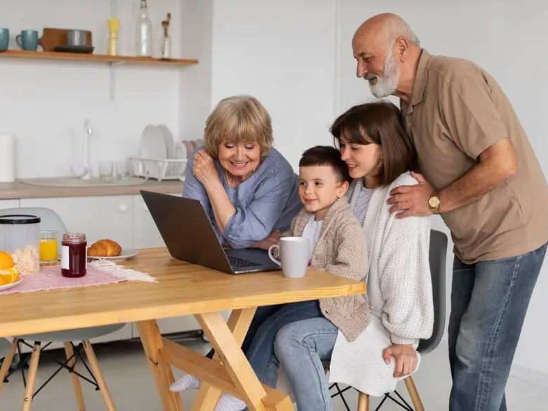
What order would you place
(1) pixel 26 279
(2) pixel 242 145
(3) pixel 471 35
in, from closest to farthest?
(1) pixel 26 279
(2) pixel 242 145
(3) pixel 471 35

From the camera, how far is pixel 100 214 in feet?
12.8

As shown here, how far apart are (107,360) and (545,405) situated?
207cm

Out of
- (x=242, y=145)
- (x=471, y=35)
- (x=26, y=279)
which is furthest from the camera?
(x=471, y=35)

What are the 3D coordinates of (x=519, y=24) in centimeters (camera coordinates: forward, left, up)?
(362, -114, 84)

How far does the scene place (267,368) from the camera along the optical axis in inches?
91.9

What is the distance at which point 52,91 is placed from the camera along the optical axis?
4.37 m

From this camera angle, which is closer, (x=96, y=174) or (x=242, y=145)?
(x=242, y=145)

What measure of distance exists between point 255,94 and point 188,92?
41 centimetres

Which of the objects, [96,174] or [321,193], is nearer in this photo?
[321,193]

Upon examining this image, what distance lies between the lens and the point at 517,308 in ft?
7.61

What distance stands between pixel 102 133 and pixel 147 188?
69 cm

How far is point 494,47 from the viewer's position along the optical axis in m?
3.77

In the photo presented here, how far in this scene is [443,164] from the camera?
2339mm

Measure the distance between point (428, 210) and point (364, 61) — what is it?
52 centimetres

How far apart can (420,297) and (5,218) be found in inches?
48.2

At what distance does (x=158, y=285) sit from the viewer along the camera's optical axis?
6.64ft

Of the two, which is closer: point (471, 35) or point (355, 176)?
point (355, 176)

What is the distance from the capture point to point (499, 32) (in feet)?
12.3

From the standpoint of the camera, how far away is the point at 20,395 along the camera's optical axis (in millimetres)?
3378

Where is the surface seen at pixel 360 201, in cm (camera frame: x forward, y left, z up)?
(244, -27, 1)

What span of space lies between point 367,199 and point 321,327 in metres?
0.43

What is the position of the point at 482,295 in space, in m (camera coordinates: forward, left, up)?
(2.31, -0.62, -0.27)
